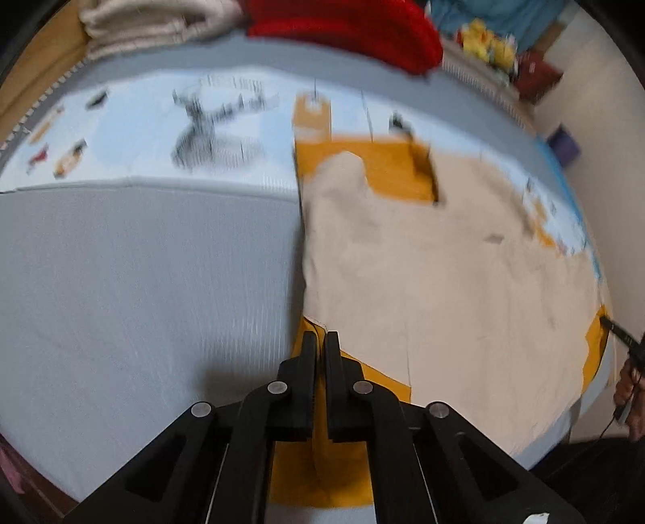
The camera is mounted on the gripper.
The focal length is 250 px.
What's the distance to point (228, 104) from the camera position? 289 millimeters
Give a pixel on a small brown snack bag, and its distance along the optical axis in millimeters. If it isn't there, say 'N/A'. N/A
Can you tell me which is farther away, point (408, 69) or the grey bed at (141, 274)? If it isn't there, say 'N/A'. point (408, 69)
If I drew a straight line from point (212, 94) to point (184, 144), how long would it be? 132 millimeters
